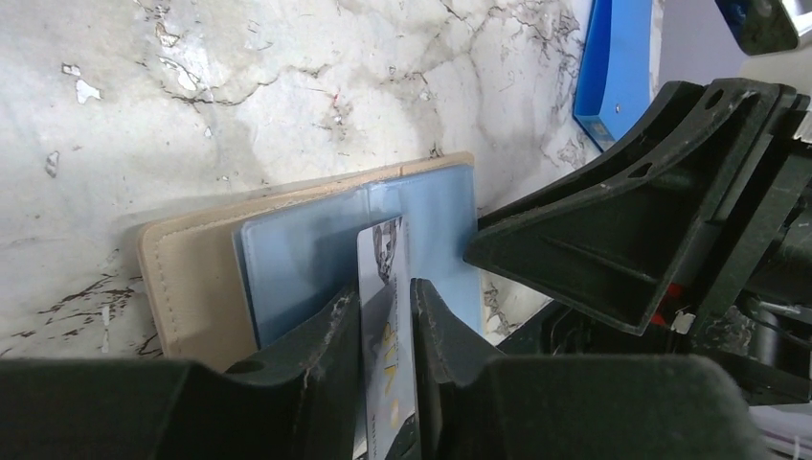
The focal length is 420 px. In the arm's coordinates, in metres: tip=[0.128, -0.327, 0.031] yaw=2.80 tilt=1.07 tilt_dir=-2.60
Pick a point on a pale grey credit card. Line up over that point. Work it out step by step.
Pale grey credit card: pixel (382, 250)
Where the gripper would land: (384, 286)
Offset right in the image ≈ -0.002 m
Offset up in the image ≈ 0.013 m
Image right, in the arm's axes = (cos(yaw), sin(yaw)) = (cos(2.80), sin(2.80)) = (-0.942, 0.335)
Image up, in the arm's axes = (-sin(yaw), cos(yaw)) = (-0.335, -0.942)
Move = offset right × image right + offset up × image up = -0.002 × (-0.942, 0.335) + 0.013 × (-0.335, -0.942) = (-0.002, -0.013) m
Target = tip + move = (0.128, -0.327) + (-0.002, -0.013) = (0.126, -0.340) m
Length of the move = √((-0.002)² + (-0.013)²) = 0.013 m
Lined up to begin with (within 0.02 m)? 0.013 < 0.02, so yes
